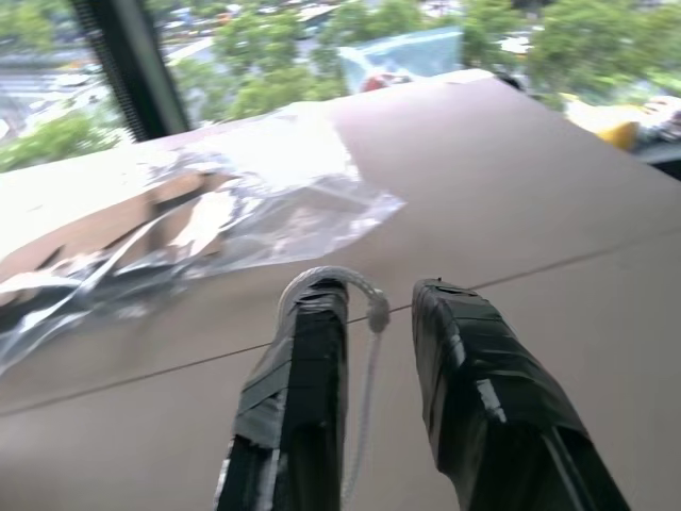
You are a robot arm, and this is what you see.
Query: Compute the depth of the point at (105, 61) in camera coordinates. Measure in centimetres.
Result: approximately 80.6 cm
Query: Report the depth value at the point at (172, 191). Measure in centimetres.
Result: approximately 36.3 cm
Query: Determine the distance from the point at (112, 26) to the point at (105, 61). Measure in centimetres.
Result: approximately 6.5 cm
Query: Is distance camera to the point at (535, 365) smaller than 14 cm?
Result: yes
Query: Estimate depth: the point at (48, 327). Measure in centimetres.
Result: approximately 29.0 cm
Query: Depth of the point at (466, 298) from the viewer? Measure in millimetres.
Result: approximately 82 mm
